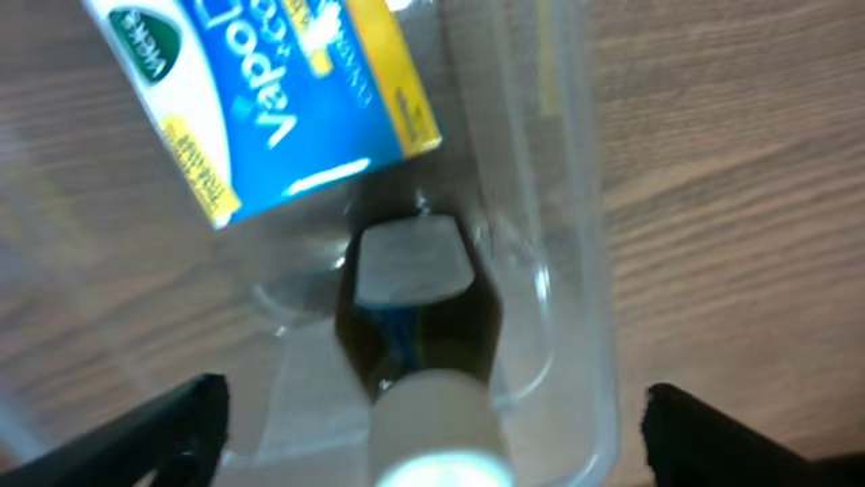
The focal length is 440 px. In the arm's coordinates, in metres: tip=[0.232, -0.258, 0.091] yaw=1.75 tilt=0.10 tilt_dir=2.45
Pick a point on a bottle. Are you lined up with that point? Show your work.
Bottle: pixel (419, 315)
Spot straight below the gripper: (430, 400)
Gap right in the image: about -0.001 m
Gap up in the image: about 0.005 m
Image right, in the arm's axes = (cos(yaw), sin(yaw)) = (cos(1.75), sin(1.75)) = (-0.178, 0.984)
Image up, in the arm's axes = (-sin(yaw), cos(yaw)) = (-0.984, -0.178)
Move = gap right * image right + gap up * image up = -0.001 * (-0.178, 0.984) + 0.005 * (-0.984, -0.178) = (-0.005, -0.002) m
Goal = tip + move = (0.232, -0.258) + (-0.005, -0.002) = (0.227, -0.260) m
Distance to move = sqrt((-0.005)^2 + (-0.002)^2) = 0.005 m
Lined up (within 0.02 m)? 0.005 < 0.02, so yes
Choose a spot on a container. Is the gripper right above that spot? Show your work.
Container: pixel (152, 299)
Spot straight below the gripper: (430, 400)
Gap right in the image: about -0.116 m
Gap up in the image: about -0.030 m (as if seen from straight overhead; perspective puts the point's pixel above the landing spot)
Image right, in the arm's axes = (cos(yaw), sin(yaw)) = (cos(1.75), sin(1.75)) = (-0.178, 0.984)
Image up, in the arm's axes = (-sin(yaw), cos(yaw)) = (-0.984, -0.178)
Move = gap right * image right + gap up * image up = -0.116 * (-0.178, 0.984) + (-0.030) * (-0.984, -0.178) = (0.050, -0.109) m
Goal = tip + move = (0.232, -0.258) + (0.050, -0.109) = (0.282, -0.367) m
Distance to move = sqrt(0.050^2 + (-0.109)^2) = 0.120 m
Lined up (within 0.02 m)? 0.120 >= 0.02, so no
